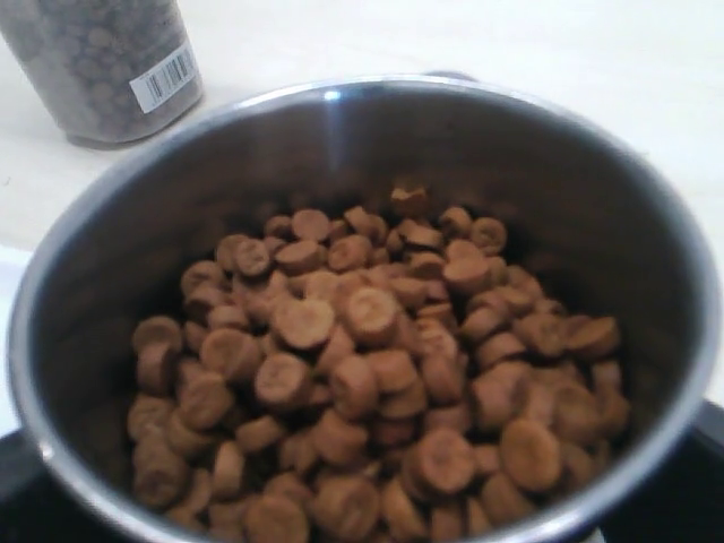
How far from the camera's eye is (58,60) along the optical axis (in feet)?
0.734

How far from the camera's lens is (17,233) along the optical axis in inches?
8.78

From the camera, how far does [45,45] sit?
21.9 centimetres

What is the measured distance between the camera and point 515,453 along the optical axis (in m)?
0.068

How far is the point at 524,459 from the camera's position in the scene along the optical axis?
6.7cm

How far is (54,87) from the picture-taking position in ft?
0.773

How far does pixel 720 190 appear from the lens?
21.1 centimetres

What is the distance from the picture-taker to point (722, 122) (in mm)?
240
